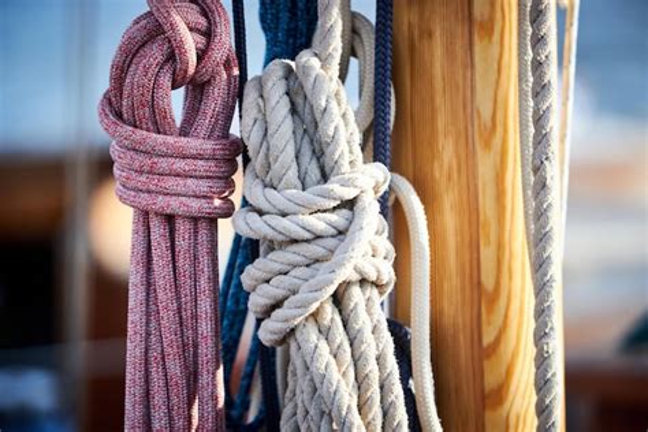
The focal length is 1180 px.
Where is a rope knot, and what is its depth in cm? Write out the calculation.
Pixel: (313, 245)
Edge pixels: (250, 308), (387, 171)
Size in the image = sqrt((387 - 250)^2 + (308 - 171)^2) = 194 px
Physical size: about 12.0 cm
Distance = focal length * physical size / size in the image = 1180 * 12.0 / 194 = 73.0 cm
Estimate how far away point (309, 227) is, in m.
0.726
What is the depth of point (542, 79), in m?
0.789
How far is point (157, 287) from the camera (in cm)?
76.9
